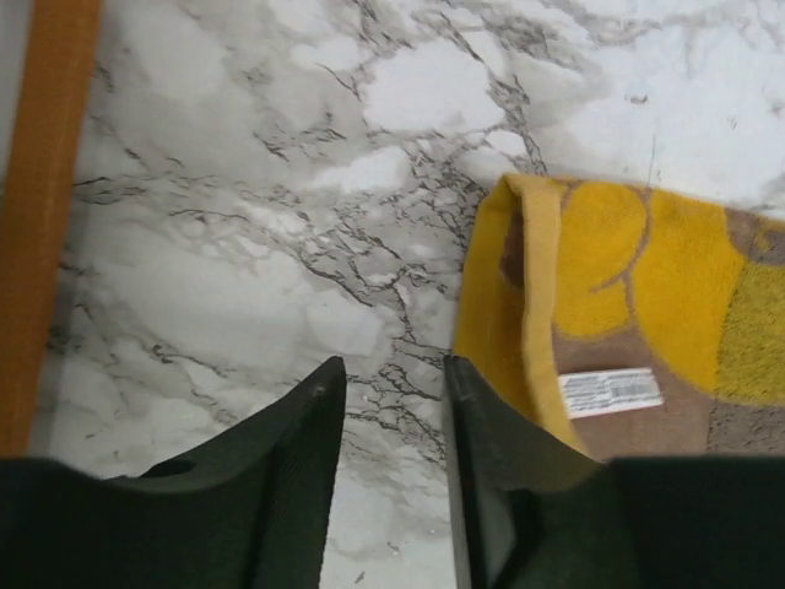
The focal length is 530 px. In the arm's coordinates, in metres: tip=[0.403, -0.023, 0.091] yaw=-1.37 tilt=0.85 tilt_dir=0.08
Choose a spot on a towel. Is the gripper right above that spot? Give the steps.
Towel: pixel (629, 276)
Where the gripper would land: (376, 339)
Offset right in the picture ≈ 0.107 m
Offset up in the picture ≈ 0.026 m
Picture right, in the arm's axes = (cos(yaw), sin(yaw)) = (cos(-1.37), sin(-1.37)) = (0.199, -0.980)
Picture up, in the arm's axes = (-sin(yaw), cos(yaw)) = (0.980, 0.199)
Move = offset right * picture right + offset up * picture up = 0.107 * (0.199, -0.980) + 0.026 * (0.980, 0.199) = (0.047, -0.100) m
Target = tip + move = (0.403, -0.023) + (0.047, -0.100) = (0.450, -0.123) m
Length of the move = sqrt(0.047^2 + (-0.100)^2) = 0.110 m
Lined up (within 0.02 m)? 0.110 >= 0.02, so no
